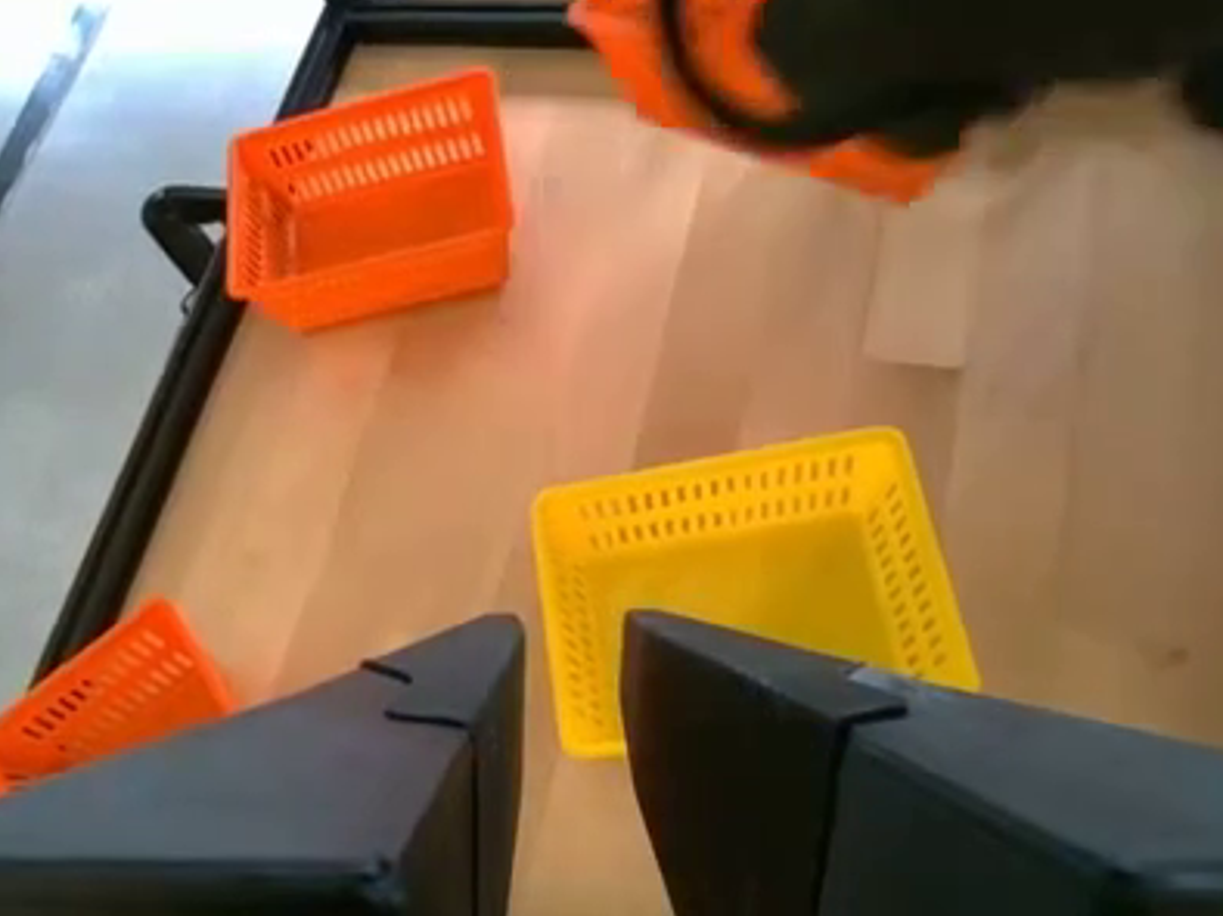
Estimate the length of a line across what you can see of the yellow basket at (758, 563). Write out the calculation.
Physical size ≈ 16.0 cm
Edge pixels: (543, 631), (938, 552)
Size in pixels = sqrt((938 - 543)^2 + (631 - 552)^2) = 403 px
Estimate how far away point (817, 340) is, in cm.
49.4
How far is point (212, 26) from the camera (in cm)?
198.0
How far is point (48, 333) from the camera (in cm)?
173.4
